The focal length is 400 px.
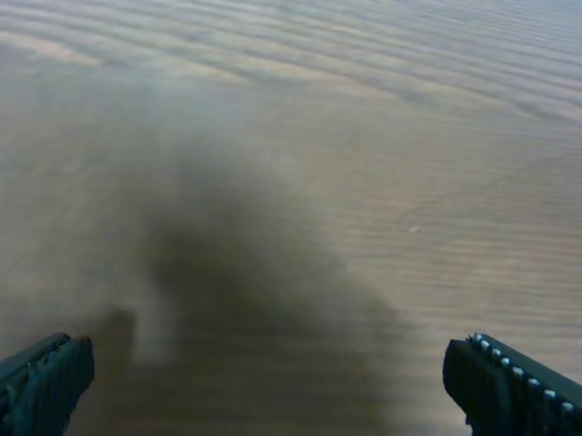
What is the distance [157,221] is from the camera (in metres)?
0.159

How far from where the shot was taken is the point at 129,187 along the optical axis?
163 millimetres

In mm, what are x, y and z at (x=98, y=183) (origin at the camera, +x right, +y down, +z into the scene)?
(-81, -15, 161)

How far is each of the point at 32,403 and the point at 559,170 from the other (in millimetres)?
265

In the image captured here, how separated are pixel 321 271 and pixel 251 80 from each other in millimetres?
113

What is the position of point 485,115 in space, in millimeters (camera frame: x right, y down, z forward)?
(116, -61, 241)

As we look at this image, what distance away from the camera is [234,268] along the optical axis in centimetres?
15.6

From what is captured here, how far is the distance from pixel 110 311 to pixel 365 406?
0.319 ft

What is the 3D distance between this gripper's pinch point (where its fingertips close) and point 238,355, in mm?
50

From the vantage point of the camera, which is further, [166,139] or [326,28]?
[326,28]

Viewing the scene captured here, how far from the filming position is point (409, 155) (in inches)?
8.25

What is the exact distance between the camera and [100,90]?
186 mm

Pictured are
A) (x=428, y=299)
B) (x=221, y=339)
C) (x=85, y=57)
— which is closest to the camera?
(x=221, y=339)

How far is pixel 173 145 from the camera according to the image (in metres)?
0.179

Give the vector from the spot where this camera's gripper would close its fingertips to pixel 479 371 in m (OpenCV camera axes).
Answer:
(0.048, 0.001, -0.005)

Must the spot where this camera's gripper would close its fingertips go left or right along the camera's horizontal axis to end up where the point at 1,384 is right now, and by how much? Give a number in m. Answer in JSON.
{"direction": "left", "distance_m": 0.046}

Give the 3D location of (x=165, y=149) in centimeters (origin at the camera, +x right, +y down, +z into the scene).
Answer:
(-5.7, -3.1, 17.7)

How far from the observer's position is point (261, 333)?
146 millimetres

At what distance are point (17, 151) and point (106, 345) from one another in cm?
9.3

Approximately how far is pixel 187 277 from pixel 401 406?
0.093 meters

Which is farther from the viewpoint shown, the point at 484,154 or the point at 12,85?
the point at 484,154

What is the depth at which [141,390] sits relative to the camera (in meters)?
0.128

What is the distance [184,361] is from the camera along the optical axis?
0.135 m

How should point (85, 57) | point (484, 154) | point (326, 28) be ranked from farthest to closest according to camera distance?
point (326, 28) → point (484, 154) → point (85, 57)

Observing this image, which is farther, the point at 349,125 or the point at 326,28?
the point at 326,28

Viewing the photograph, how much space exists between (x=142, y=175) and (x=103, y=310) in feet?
0.198

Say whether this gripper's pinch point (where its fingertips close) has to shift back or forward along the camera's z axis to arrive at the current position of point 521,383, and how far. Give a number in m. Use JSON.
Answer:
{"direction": "back", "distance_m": 0.019}
